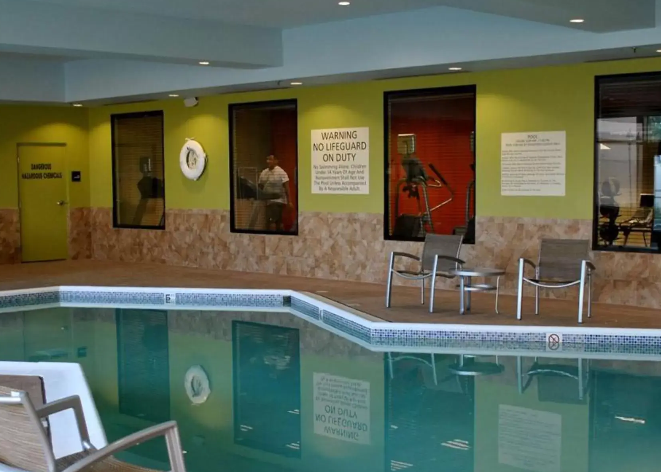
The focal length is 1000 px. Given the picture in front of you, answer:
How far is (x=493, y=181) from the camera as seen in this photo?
11.4 meters

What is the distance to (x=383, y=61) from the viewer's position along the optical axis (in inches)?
439

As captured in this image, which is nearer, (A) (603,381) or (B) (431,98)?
(A) (603,381)

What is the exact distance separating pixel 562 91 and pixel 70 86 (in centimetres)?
800

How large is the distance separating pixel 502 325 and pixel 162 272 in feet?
22.2

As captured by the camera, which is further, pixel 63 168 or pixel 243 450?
pixel 63 168

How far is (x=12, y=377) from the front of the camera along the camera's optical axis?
648cm

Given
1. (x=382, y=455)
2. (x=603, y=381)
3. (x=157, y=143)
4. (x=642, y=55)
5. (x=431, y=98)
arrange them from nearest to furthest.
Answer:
(x=382, y=455) < (x=603, y=381) < (x=642, y=55) < (x=431, y=98) < (x=157, y=143)

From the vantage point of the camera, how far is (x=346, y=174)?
13.0 m

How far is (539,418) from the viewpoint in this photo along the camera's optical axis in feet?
21.3

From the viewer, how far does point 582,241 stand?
9.68 metres

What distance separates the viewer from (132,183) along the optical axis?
53.8 ft

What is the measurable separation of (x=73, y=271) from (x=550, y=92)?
293 inches

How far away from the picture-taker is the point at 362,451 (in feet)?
19.1

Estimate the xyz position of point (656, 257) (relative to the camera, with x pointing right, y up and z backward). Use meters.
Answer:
(3.29, -0.22, -9.98)

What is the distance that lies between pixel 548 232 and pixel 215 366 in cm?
436

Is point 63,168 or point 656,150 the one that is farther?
point 63,168

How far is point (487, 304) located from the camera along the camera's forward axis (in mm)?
10602

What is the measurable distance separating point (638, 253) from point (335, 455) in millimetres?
5509

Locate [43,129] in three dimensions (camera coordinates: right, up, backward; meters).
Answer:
(-4.64, 1.71, -16.60)

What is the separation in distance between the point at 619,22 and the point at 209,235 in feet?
26.0

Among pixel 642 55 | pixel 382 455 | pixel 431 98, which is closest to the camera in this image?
pixel 382 455

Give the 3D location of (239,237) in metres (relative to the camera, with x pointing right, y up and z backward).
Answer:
(-1.31, -0.03, -14.55)
